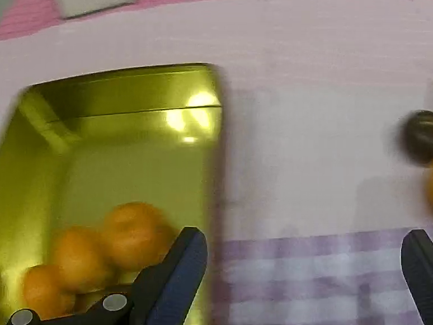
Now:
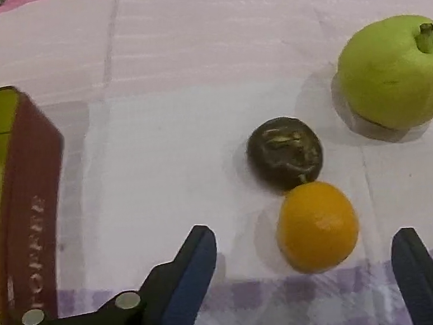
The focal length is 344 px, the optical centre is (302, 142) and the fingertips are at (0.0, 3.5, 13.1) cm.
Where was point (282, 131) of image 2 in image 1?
[426, 117]
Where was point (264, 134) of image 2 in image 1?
[414, 118]
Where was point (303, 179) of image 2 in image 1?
out of view
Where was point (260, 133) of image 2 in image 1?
[410, 118]
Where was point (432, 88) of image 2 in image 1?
out of view
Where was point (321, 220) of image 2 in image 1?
out of view
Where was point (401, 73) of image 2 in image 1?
out of view
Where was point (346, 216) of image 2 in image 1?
out of view
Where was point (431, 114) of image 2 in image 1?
out of view
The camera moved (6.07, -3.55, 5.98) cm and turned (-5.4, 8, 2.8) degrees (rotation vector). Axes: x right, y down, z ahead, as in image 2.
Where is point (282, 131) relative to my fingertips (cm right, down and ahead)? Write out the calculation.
In image 1: (426, 117)
Lens distortion: too large to triangulate
Estimated depth ≈ 16.9 cm
Right of the camera = (x − centre x) × depth / focal length = (282 − 302) × 16.9 / 344 = -1.0 cm
Down from the camera = (y − centre y) × depth / focal length = (131 − 142) × 16.9 / 344 = -0.5 cm
From the fingertips = (right, down, depth) − fingertips = (-1.0, -0.5, 16.9) − (0.0, 3.5, 13.1) = (-1.0, -4.0, 3.8) cm
Between the fingers? no
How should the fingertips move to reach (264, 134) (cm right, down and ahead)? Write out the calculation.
In image 1: (414, 118)
Lens distortion: small
With the camera's turn undone = (414, 118) rotated by (5.4, -8, -2.8) degrees = (362, 82)
Disparity in x = 362 − 264 = 98 px
Pixels from centre = 362 − 302 = 60 px
Depth = (focal length × move right − pixels from centre × move ahead) / disparity = (344 × 6.07 − 60 × 5.98) / 98 = (2088.08 − 358.8) / 98 = 1729.28 / 98 = 17.6 cm
Right of the camera = (x − centre x) × depth / focal length = (264 − 302) × 17.6 / 344 = -1.9 cm
Down from the camera = (y − centre y) × depth / focal length = (134 − 142) × 17.6 / 344 = -0.4 cm
From the fingertips = (right, down, depth) − fingertips = (-1.9, -0.4, 17.6) − (0.0, 3.5, 13.1) = (-1.9, -3.9, 4.5) cm
Between the fingers? no
